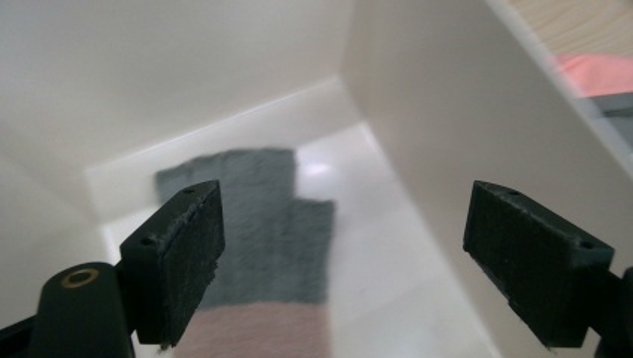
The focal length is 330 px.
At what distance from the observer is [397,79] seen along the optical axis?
0.215 meters

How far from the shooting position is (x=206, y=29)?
0.195m

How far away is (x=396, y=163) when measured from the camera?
0.251 metres

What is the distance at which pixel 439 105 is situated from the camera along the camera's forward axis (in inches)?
7.43

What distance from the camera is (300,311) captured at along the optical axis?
0.219 meters

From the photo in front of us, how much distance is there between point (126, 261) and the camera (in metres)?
0.063

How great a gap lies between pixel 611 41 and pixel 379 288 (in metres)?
0.330

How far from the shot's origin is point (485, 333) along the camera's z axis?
0.219 meters

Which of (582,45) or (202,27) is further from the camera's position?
(582,45)

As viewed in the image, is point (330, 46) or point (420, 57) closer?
point (420, 57)

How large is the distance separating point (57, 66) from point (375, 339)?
0.251 m

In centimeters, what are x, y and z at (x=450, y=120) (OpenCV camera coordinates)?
(7.7, -3.4, 18.6)

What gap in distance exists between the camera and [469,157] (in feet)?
0.598

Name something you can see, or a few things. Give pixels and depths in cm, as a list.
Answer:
- glove (276,224): 23.4 cm

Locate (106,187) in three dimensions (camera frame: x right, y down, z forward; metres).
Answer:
(-0.155, 0.006, 0.238)

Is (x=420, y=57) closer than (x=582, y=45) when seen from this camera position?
Yes

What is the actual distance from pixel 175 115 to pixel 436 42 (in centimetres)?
18.3

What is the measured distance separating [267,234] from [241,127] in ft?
0.293
